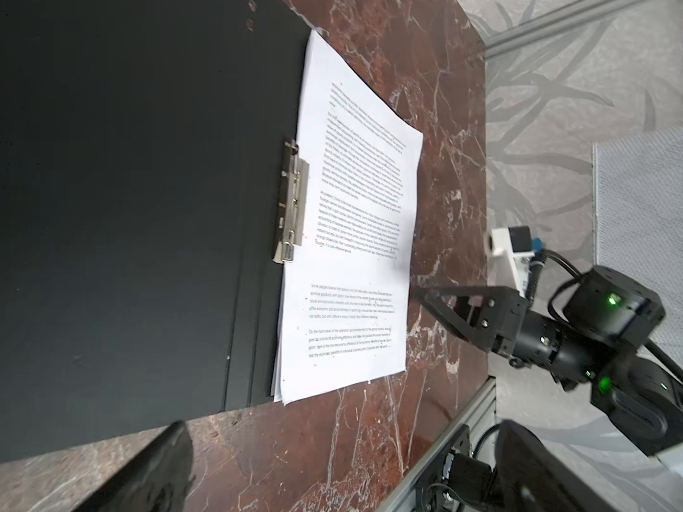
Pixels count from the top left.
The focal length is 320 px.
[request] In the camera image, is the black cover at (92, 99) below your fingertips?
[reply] no
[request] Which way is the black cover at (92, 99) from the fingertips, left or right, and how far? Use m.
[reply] 0.130 m to the left
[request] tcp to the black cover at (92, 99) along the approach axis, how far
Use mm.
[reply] 126 mm
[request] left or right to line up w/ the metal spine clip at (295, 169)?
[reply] left
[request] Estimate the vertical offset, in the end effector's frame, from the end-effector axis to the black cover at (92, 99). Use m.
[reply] 0.081 m up
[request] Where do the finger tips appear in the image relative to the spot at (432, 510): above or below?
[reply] above
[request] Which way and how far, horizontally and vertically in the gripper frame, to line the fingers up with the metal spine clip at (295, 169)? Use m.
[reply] 0.037 m to the left, then 0.027 m up
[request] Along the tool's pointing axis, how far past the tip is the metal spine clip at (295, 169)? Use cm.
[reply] 21.8 cm
